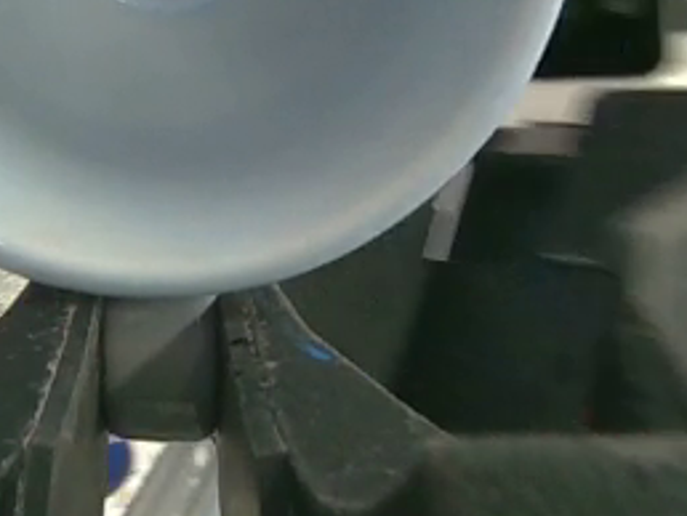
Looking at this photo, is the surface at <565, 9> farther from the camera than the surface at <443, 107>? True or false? true
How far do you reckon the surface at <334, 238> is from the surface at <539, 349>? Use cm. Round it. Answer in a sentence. The surface at <334, 238> and the surface at <539, 349> sit about 13 centimeters from each other.
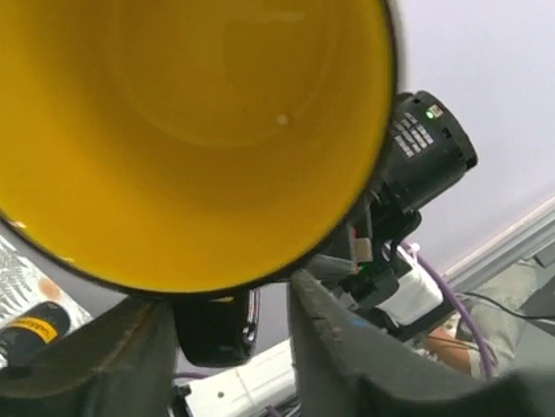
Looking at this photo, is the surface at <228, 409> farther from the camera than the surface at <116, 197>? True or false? true
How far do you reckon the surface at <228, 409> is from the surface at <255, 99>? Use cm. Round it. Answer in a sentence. The surface at <228, 409> and the surface at <255, 99> sit about 46 centimeters from each other.
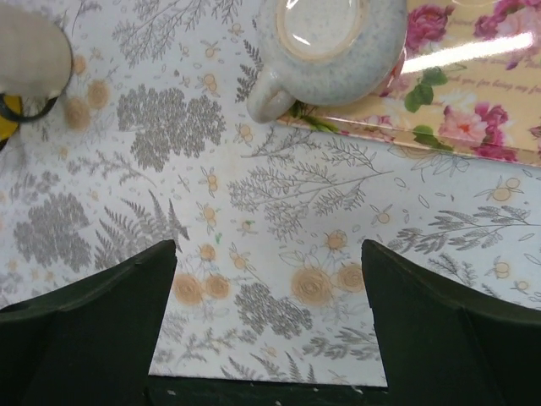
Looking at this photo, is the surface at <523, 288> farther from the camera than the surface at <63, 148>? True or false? false
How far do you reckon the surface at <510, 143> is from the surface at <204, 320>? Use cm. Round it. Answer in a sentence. The surface at <510, 143> and the surface at <204, 320> sit about 34 centimeters from each other.
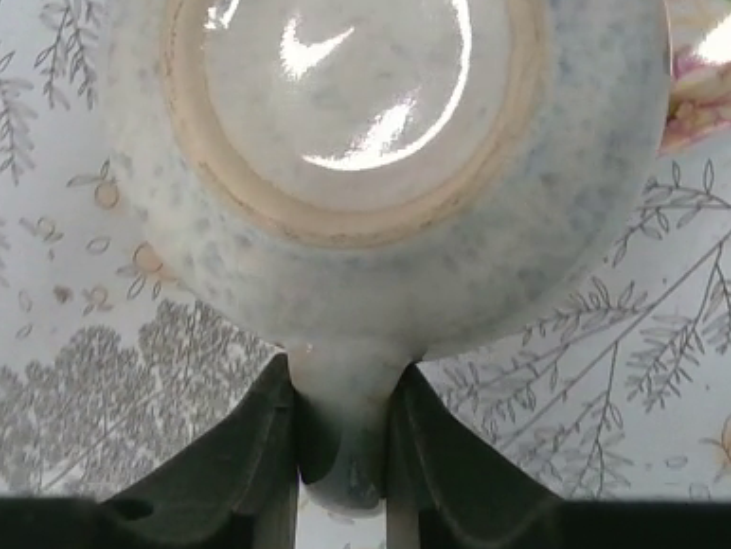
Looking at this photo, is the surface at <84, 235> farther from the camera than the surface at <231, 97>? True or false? true
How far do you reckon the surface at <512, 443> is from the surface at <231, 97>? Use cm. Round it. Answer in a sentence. The surface at <512, 443> and the surface at <231, 97> sit about 17 centimeters from each other.
